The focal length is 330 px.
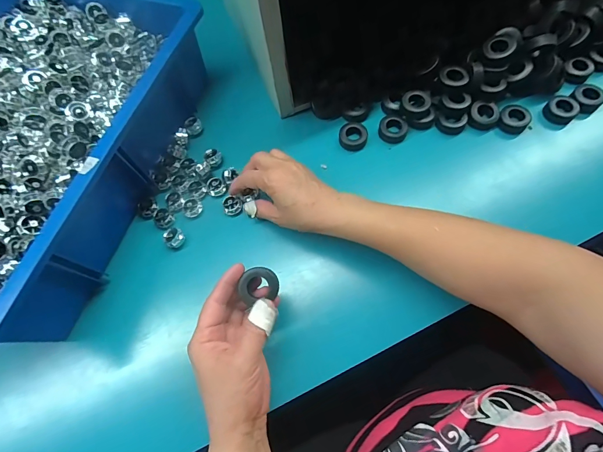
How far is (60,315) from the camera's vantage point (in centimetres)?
36.2

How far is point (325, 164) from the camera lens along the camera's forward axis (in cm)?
45.1

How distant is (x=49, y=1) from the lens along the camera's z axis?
48.1cm

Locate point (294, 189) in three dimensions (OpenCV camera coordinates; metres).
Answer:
(-0.007, -0.040, 0.356)

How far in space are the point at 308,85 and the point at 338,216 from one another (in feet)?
0.826

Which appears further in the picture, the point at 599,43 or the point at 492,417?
the point at 599,43

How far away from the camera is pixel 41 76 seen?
39.6cm

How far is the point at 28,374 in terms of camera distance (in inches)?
14.73

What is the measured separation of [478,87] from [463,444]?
42.2 cm

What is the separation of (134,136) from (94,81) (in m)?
0.117

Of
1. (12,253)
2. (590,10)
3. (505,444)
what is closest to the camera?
(505,444)

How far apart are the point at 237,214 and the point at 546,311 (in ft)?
1.076

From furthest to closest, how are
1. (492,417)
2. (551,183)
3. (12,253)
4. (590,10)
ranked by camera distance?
(590,10) > (551,183) > (12,253) > (492,417)

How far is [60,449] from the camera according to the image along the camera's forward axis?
0.351 metres

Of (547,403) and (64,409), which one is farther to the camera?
(64,409)

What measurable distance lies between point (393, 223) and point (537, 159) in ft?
0.889

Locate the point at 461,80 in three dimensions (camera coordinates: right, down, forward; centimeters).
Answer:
(21.8, -19.8, 45.1)

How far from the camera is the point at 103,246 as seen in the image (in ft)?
1.296

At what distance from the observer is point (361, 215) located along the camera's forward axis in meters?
0.341

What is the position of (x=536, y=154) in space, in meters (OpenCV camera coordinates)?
(0.318, -0.097, 0.450)

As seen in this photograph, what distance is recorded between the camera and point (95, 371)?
0.370 meters

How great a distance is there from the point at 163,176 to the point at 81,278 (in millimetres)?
160
